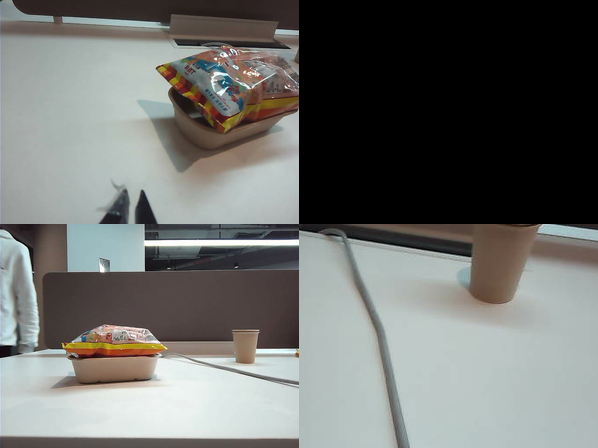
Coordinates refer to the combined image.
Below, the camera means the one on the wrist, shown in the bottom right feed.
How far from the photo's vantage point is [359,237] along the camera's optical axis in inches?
23.01

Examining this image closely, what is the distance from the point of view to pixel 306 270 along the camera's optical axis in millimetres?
474

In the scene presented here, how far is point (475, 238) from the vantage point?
0.430 metres

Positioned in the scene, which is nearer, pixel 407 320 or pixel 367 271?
pixel 407 320

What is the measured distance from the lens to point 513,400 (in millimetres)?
325

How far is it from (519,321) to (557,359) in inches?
2.62

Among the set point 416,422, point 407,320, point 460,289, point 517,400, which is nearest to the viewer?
point 416,422

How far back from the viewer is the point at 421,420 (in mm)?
293

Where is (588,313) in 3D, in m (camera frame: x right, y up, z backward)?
(0.156, 0.025, -0.458)

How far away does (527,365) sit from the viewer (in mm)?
365

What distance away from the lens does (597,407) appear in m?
0.329

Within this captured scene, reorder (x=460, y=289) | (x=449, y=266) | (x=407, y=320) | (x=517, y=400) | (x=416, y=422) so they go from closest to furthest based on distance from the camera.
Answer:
(x=416, y=422) → (x=517, y=400) → (x=407, y=320) → (x=460, y=289) → (x=449, y=266)

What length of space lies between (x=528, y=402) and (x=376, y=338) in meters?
0.150

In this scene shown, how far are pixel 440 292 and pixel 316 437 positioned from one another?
0.806 feet

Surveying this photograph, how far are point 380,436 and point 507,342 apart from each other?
0.554 feet

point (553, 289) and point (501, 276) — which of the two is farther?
point (553, 289)

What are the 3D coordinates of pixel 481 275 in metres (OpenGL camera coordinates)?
(0.037, 0.067, -0.441)

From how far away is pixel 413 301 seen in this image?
439 mm

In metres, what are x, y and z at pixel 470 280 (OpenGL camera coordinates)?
(0.027, 0.071, -0.500)

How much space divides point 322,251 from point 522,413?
0.359 m

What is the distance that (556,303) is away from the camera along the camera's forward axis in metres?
0.473

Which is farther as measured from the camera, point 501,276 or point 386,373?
point 501,276

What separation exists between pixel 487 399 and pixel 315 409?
0.134 meters
